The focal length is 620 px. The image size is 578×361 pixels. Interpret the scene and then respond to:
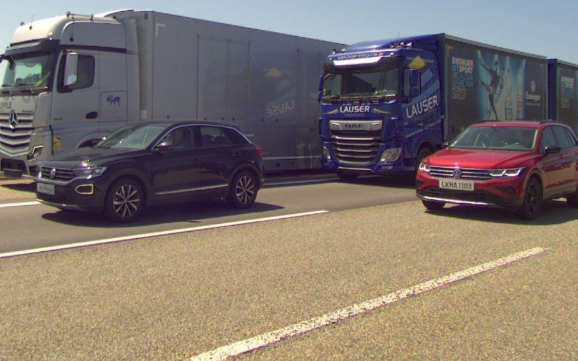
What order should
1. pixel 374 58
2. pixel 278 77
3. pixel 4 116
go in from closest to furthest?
pixel 4 116
pixel 374 58
pixel 278 77

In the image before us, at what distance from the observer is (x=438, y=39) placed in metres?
17.3

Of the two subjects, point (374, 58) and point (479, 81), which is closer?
point (374, 58)

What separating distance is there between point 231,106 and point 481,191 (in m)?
7.30

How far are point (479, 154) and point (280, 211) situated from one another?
135 inches

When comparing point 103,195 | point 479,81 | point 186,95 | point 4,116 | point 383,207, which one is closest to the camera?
point 103,195

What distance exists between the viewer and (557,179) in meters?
12.0

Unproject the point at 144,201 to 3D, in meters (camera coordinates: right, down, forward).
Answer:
(-2.19, 0.32, 9.27)

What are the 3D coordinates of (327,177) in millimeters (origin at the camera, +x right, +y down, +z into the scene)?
(1020, -107, 18008)

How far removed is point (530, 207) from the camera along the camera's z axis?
1097cm

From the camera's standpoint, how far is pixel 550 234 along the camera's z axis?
9561mm

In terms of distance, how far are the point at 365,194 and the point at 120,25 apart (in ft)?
21.3

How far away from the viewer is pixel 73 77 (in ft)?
40.6

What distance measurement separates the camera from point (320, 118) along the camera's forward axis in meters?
17.2

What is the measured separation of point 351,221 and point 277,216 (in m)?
1.25

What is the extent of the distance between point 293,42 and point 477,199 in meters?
8.80

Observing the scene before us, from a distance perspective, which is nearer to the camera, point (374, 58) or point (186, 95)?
point (186, 95)

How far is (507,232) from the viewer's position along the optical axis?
9.59m

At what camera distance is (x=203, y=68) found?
15.4m

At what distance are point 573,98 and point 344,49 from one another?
11.8 m

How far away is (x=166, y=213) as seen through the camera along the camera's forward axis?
9.85m

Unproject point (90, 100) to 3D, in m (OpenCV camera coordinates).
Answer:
(-4.28, -1.64, 12.87)

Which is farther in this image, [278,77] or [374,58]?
[278,77]
